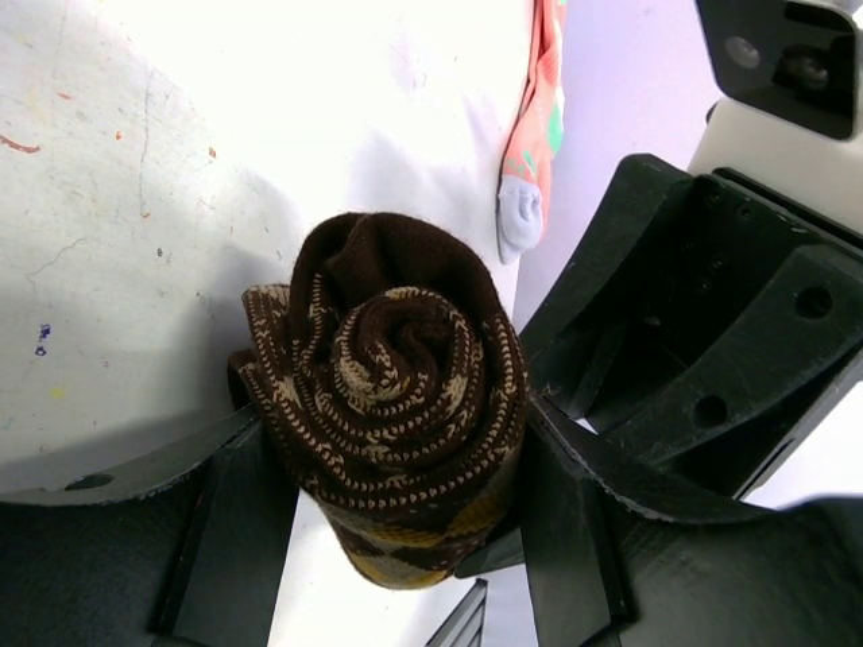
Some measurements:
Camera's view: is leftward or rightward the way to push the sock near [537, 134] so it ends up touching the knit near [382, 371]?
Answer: leftward
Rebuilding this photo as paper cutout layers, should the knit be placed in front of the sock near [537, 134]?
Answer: yes
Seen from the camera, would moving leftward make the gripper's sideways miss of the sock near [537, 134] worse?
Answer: yes
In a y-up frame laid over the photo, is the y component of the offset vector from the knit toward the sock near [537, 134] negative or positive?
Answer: positive
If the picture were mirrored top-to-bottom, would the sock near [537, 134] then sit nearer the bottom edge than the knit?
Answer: yes
